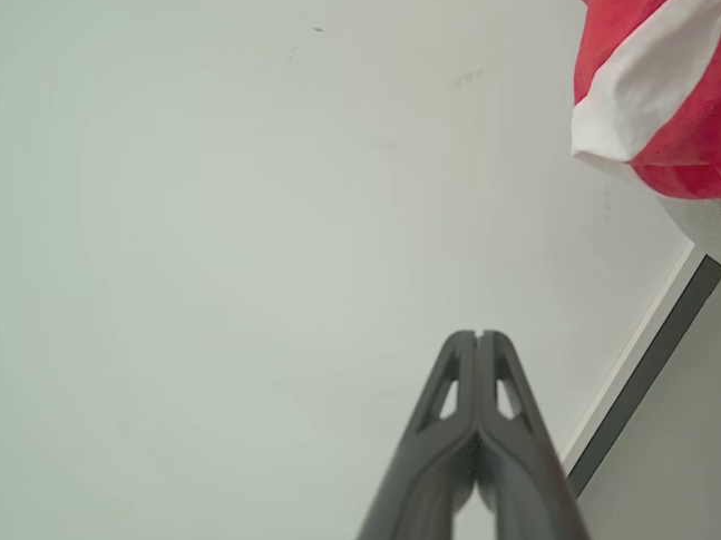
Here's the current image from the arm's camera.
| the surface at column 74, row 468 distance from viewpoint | 845 mm |
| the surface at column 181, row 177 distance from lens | 679 mm |
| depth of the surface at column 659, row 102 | 194 mm |
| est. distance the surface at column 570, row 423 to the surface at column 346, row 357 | 352 mm |
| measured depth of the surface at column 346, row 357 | 751 mm |
